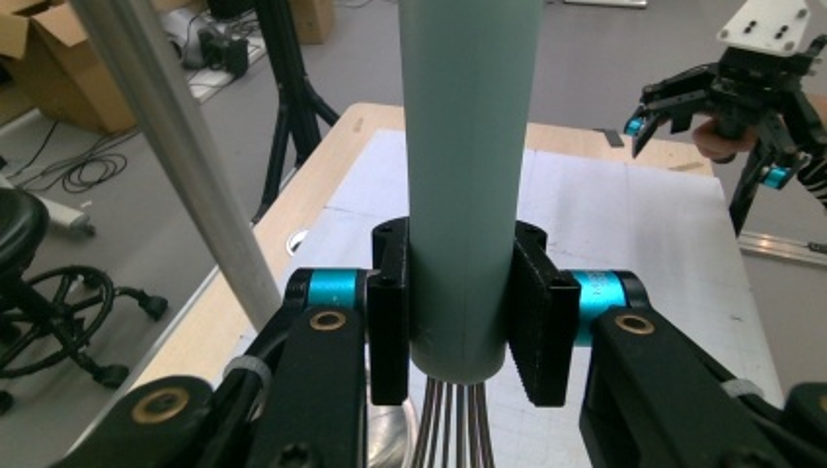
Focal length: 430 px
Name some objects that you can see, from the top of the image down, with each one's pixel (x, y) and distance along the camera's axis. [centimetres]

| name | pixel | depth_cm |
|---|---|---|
| metal pole | [127, 36] | 11.7 |
| cardboard box | [45, 49] | 156.3 |
| black tripod stand | [301, 106] | 143.9 |
| black office stool | [61, 309] | 108.9 |
| metal bowl | [393, 429] | 36.1 |

